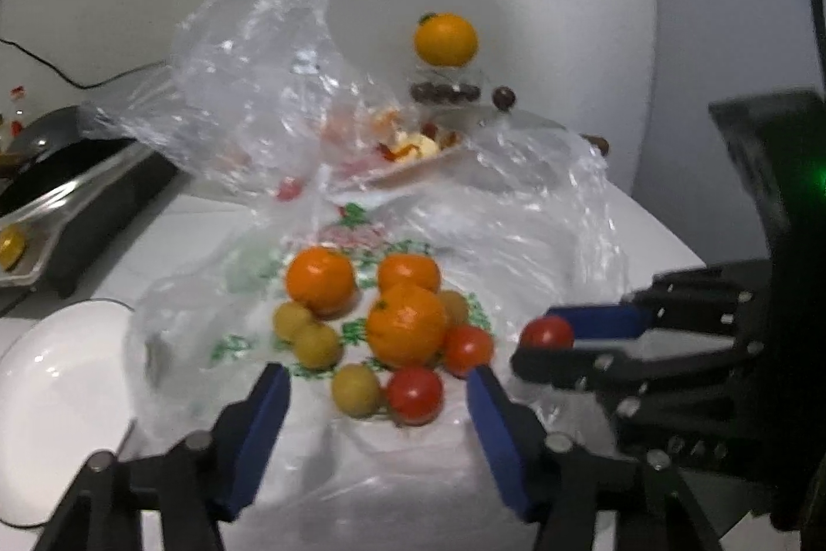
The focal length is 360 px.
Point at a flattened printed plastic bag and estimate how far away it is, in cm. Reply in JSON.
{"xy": [355, 237], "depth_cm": 27.2}
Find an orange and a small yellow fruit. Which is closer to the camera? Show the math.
Orange: at (446, 39), depth: about 42.6 cm
Small yellow fruit: at (358, 390), depth: about 16.6 cm
Comparison: 16.6 < 42.6
Closer to the camera: small yellow fruit
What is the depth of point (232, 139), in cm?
33.7
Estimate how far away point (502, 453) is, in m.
0.083
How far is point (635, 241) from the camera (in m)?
0.296
